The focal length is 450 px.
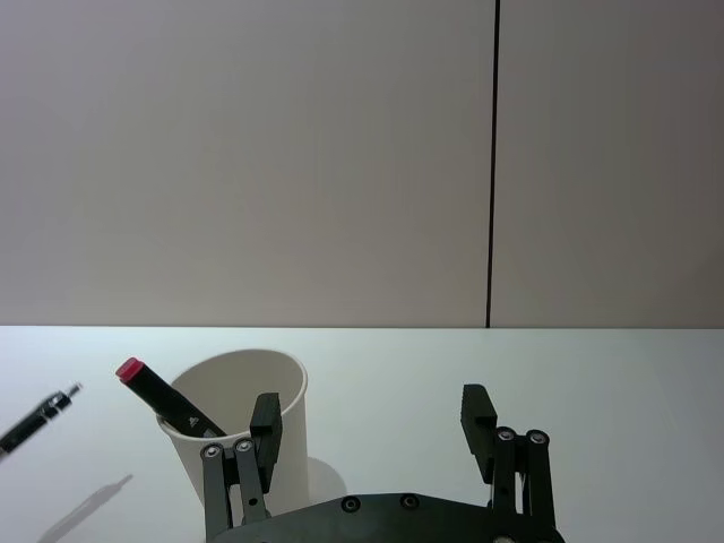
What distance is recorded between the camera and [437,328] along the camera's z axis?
1.744ft

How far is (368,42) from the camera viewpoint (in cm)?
41.7

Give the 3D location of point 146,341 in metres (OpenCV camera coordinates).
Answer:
(-0.267, 0.087, 0.557)

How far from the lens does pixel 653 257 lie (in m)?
0.459

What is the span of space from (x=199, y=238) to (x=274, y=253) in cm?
9.2

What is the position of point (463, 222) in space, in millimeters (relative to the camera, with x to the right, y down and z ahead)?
(111, -53, 475)

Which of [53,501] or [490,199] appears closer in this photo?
[53,501]

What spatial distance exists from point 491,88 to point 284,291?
317 millimetres

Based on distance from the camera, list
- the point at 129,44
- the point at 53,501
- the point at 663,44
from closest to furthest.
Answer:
the point at 53,501 < the point at 663,44 < the point at 129,44

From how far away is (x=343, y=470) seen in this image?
0.349 metres

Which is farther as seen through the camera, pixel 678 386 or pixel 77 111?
pixel 77 111

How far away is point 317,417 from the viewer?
16.03 inches

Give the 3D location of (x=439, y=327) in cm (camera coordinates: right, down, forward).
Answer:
(9.6, 6.6, 53.2)

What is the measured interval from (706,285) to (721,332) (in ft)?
0.183

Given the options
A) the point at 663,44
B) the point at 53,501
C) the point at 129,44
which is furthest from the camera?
the point at 129,44

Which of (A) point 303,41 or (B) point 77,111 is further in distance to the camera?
(B) point 77,111

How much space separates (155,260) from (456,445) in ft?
1.347

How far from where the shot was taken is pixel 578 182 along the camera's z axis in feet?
1.444

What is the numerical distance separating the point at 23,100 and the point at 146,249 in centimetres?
20.3

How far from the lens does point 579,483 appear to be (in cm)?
32.4

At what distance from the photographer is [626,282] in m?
0.474

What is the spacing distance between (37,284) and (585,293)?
2.238 ft

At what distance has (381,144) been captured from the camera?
1.489 feet
